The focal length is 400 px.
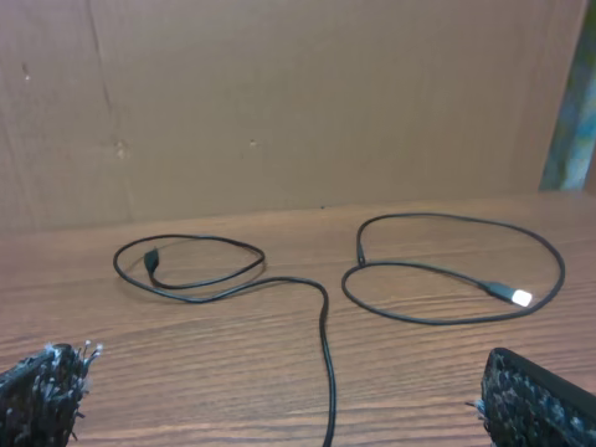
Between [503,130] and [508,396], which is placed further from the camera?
[503,130]

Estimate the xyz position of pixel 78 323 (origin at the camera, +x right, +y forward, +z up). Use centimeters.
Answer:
(-22.3, 40.2, -10.2)

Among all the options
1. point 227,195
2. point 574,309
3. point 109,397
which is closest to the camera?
point 109,397

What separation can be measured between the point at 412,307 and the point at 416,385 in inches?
3.99

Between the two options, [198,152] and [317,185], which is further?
[317,185]

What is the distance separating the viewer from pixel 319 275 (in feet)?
1.538

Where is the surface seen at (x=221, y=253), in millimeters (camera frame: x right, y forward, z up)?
(-99, 519, -39)

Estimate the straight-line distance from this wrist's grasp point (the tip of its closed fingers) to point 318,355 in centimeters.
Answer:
27.2

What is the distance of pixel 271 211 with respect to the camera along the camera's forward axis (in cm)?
63.8

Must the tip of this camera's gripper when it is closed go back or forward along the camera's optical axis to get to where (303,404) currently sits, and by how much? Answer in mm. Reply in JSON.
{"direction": "forward", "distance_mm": 213}

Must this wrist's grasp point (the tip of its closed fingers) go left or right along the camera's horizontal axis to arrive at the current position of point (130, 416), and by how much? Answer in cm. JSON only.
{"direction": "left", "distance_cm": 12.4}

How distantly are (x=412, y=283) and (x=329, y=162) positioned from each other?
245mm

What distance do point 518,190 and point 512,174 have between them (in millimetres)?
34

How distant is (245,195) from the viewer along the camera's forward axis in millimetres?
623

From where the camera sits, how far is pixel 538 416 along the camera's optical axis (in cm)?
7.7

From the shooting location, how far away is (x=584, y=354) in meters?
0.343

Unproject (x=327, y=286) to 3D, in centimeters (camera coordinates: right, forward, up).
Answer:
(3.2, 44.7, -6.9)

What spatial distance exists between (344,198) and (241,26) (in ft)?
0.947

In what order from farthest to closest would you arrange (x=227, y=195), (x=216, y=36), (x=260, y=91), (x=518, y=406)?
1. (x=227, y=195)
2. (x=260, y=91)
3. (x=216, y=36)
4. (x=518, y=406)

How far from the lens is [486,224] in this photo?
570 millimetres

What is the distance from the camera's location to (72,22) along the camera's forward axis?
1.652ft

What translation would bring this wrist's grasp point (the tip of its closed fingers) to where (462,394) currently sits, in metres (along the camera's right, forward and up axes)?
(0.129, 0.216, -0.097)

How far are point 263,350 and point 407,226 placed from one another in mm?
301

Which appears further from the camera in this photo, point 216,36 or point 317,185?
point 317,185

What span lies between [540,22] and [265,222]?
478 millimetres

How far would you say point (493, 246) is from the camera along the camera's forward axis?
0.512m

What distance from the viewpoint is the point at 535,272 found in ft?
1.497
